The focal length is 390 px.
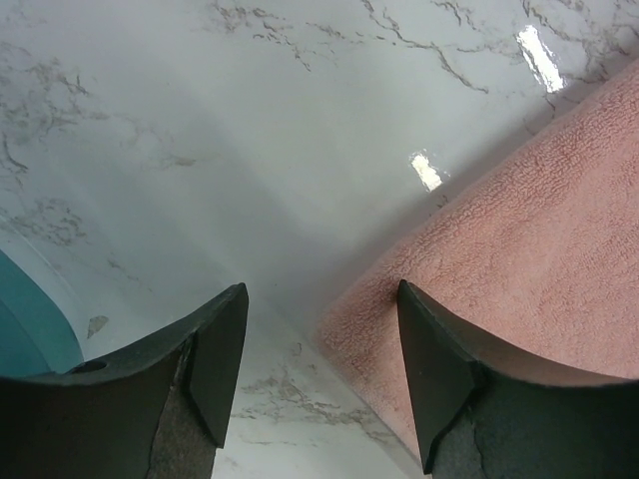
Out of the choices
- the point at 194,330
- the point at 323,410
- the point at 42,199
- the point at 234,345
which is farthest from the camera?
the point at 323,410

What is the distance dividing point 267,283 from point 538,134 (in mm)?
128

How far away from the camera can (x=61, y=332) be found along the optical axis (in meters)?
0.149

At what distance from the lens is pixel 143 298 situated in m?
0.159

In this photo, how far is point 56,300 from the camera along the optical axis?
154mm

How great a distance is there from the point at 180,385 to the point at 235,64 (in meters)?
0.115

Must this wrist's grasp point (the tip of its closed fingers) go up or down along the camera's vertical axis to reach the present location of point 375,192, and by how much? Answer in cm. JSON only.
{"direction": "up", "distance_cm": 3.9}

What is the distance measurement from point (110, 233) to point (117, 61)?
63 millimetres

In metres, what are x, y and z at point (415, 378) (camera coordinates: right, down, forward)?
(0.027, 0.041, 0.117)

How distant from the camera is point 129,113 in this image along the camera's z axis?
143 millimetres

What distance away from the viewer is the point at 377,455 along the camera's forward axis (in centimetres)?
19.0

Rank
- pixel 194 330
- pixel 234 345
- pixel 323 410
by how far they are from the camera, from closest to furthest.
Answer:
pixel 194 330 < pixel 234 345 < pixel 323 410

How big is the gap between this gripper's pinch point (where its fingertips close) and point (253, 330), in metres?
0.040

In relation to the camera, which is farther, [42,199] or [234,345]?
[42,199]

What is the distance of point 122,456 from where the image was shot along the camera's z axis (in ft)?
0.203

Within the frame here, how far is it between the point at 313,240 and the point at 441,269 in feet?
0.174

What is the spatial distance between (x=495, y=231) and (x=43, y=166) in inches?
6.87

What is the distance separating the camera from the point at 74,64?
0.137 meters

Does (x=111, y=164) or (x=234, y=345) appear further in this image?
(x=111, y=164)

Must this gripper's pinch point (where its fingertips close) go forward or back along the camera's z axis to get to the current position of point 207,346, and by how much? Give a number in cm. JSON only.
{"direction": "back", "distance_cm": 5.3}

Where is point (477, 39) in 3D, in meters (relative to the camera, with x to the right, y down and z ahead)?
(0.060, -0.079, 0.153)

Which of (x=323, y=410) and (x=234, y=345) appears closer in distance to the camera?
(x=234, y=345)

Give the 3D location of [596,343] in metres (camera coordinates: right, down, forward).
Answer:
(0.124, 0.047, 0.177)

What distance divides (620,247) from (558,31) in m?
0.095

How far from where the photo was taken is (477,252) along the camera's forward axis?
0.157 m

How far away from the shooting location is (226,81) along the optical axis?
0.145m

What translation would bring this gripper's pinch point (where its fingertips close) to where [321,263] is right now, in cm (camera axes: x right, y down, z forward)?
(0.0, -0.9, 1.5)
